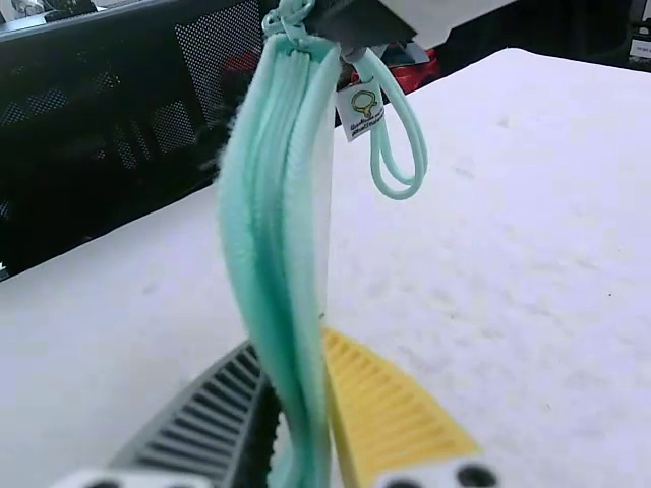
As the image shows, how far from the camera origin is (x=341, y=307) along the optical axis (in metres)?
0.337

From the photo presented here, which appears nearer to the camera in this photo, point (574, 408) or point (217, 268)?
point (574, 408)

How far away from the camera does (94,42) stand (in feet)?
1.593

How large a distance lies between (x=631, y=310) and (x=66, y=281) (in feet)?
1.464

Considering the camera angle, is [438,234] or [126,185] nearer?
[438,234]

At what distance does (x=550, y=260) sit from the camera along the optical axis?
0.340m

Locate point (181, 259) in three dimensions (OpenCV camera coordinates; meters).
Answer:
(-0.129, 0.012, 0.414)

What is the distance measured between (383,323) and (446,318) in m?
0.042

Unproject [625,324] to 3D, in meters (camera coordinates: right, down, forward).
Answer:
(0.187, 0.049, 0.287)

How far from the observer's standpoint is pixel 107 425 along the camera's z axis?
0.956 ft

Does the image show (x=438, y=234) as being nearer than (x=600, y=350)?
No

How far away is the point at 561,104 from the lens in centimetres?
52.5

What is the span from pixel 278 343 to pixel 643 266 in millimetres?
303

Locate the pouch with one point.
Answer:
(277, 255)

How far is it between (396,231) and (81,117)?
39.9 centimetres

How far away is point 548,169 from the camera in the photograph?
16.93 inches

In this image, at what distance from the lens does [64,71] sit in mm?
487

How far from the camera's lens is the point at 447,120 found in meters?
0.537
